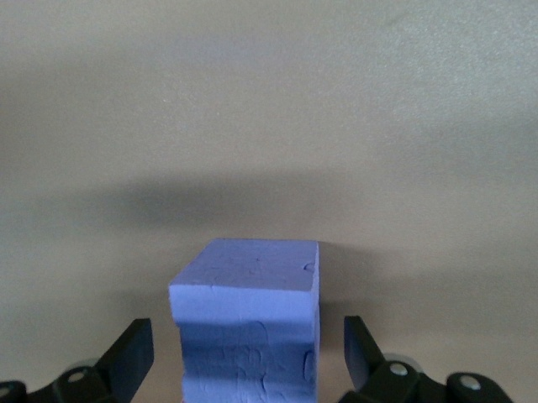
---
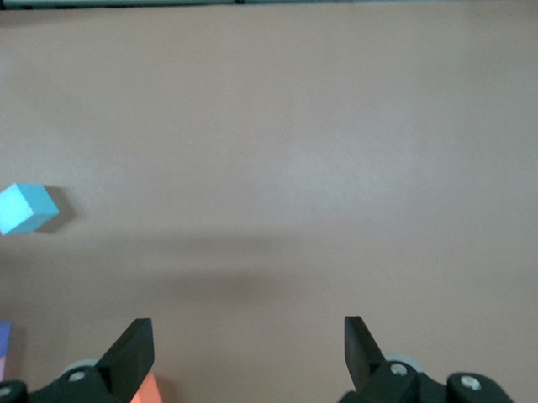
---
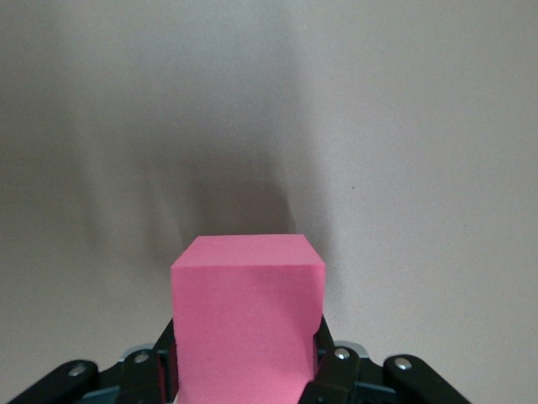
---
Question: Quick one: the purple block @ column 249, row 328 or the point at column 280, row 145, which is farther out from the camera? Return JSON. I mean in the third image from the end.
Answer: {"result": "point at column 280, row 145"}

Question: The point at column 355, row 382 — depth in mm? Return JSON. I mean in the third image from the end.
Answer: {"result_mm": 131}

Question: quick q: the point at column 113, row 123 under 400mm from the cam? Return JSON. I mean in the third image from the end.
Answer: {"result": true}

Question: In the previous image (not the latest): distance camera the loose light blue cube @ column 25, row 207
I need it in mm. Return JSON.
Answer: {"result_mm": 509}

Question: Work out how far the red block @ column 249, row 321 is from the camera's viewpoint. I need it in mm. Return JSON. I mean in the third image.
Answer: {"result_mm": 121}

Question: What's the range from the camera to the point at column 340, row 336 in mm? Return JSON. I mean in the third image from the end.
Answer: {"result_mm": 188}

